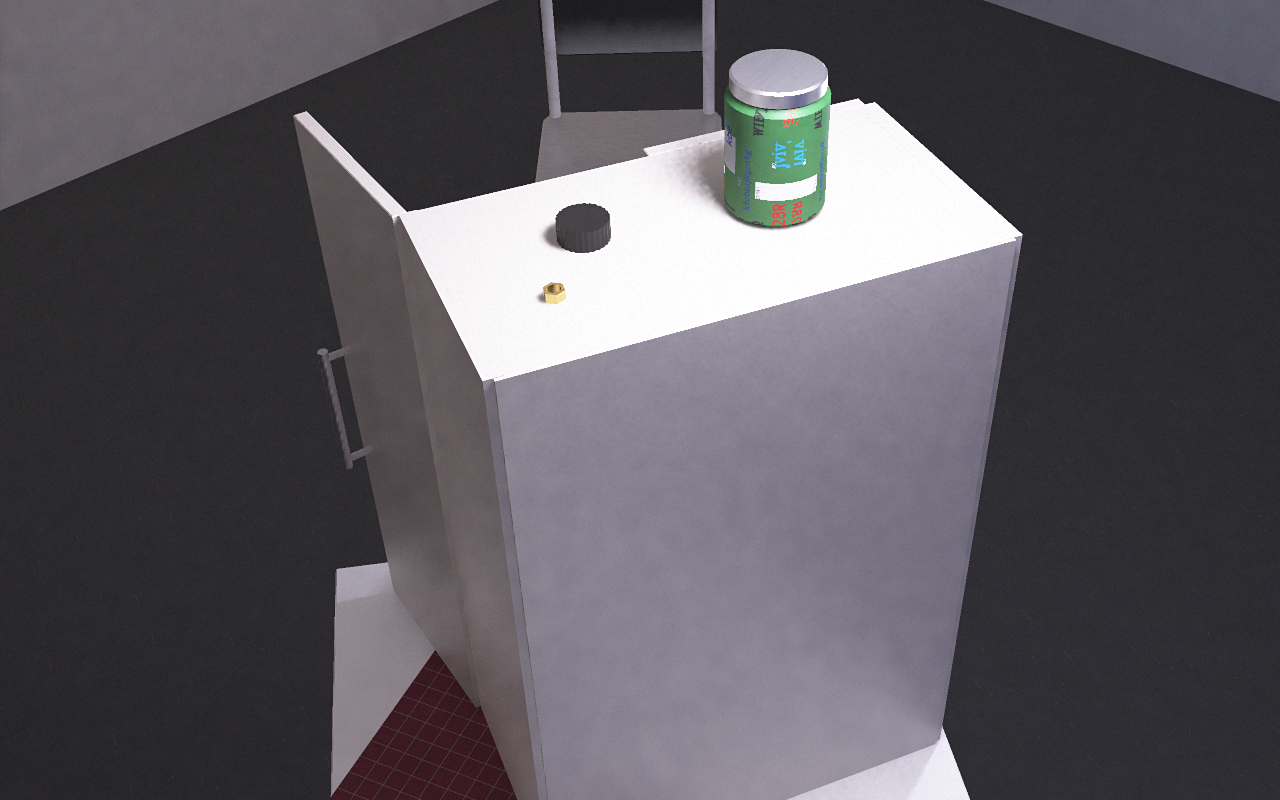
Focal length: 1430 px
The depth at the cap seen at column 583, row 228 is 3.8 feet.
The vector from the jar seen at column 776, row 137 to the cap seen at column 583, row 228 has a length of 0.6 feet.
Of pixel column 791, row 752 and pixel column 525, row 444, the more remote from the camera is pixel column 791, row 752.
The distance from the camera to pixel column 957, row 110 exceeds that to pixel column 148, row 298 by 2.0 feet.
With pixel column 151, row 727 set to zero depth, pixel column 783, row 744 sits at -4.2 feet.
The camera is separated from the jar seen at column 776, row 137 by 3.7 feet.
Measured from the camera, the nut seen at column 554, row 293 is 3.6 feet away.
